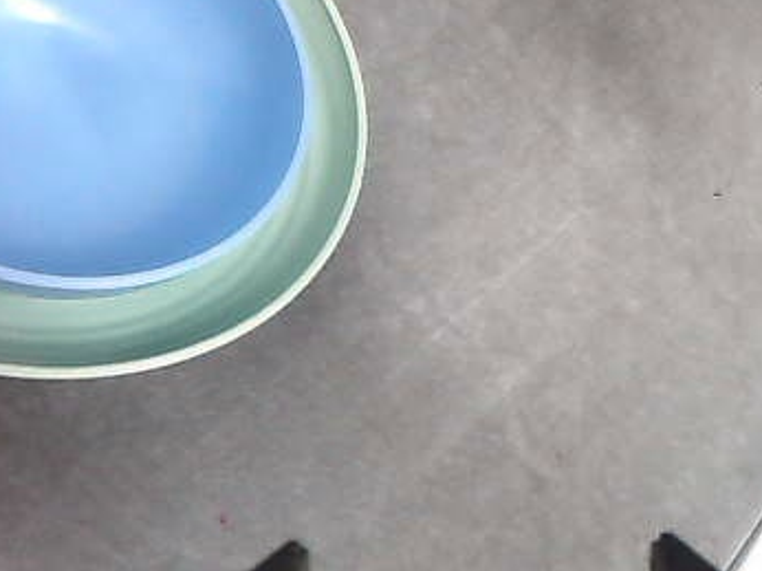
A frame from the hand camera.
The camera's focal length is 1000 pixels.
Suppose a toy car drives from the blue bowl at [34, 60] straight to the photo's left side. Does it have to cross the middle of the photo?
1. no
2. yes
Answer: 1
Should someone behind the camera, looking the same way, grab the blue bowl at [34, 60] with their right or left hand if they want to reach across their body?
1. left
2. right
Answer: 2
